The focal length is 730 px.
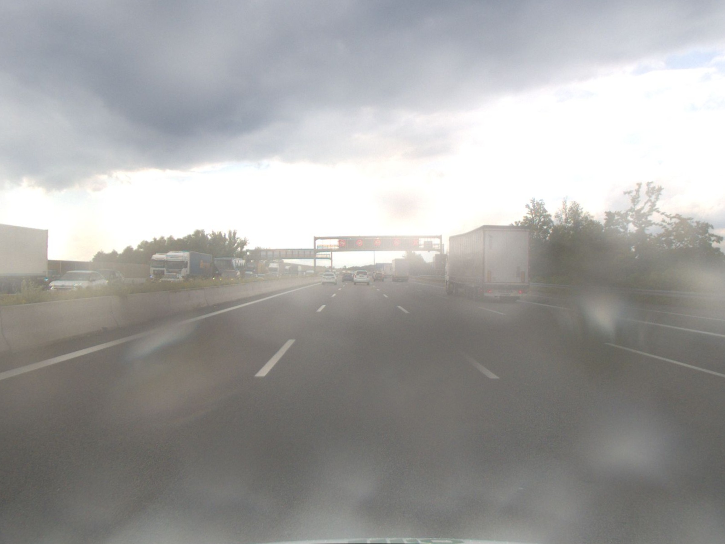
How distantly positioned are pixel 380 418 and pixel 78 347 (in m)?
8.92

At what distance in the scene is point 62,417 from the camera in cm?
777

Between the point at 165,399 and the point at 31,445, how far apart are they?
2.39 metres

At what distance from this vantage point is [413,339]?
17.2 m

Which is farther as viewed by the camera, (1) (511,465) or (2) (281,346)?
(2) (281,346)

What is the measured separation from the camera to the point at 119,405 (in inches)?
336

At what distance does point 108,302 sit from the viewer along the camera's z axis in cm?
1885

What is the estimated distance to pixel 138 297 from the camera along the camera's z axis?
851 inches

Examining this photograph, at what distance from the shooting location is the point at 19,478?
5.53 meters

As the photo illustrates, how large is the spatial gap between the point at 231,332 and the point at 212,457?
12713 millimetres

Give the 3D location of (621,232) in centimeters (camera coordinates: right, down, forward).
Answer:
(2592, -379, 7322)

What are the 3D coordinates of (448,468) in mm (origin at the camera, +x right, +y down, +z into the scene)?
(680, 1472, 5765)

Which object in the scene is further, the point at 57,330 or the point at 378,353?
the point at 57,330

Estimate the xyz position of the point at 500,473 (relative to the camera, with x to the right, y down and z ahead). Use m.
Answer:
(1.07, 1.48, 5.64)

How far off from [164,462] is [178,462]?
0.11 meters

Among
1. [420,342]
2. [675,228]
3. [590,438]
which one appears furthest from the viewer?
[675,228]

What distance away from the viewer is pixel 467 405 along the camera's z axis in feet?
28.4

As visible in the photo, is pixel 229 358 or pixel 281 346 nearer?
pixel 229 358

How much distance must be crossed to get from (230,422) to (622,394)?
17.1 feet

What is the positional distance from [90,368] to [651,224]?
205ft

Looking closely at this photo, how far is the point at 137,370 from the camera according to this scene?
11.5 m

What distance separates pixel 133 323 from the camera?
66.9ft

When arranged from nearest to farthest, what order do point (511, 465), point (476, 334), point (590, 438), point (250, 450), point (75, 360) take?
1. point (511, 465)
2. point (250, 450)
3. point (590, 438)
4. point (75, 360)
5. point (476, 334)
